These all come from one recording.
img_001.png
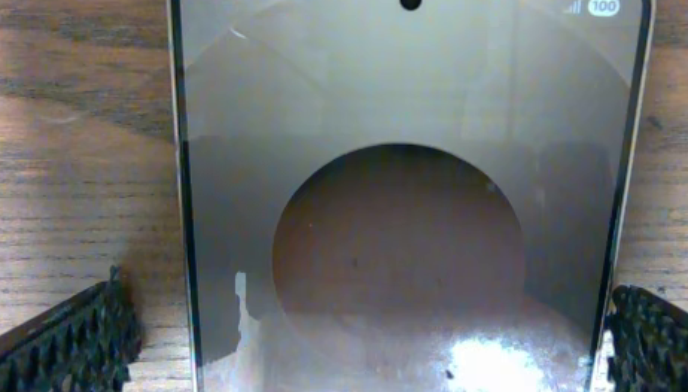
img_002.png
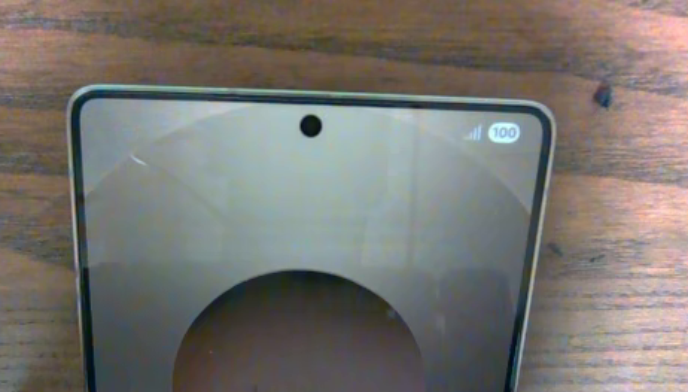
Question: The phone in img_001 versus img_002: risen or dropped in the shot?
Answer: risen

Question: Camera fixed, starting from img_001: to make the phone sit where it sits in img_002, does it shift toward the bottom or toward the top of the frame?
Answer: toward the bottom

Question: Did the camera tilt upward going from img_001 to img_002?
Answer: yes

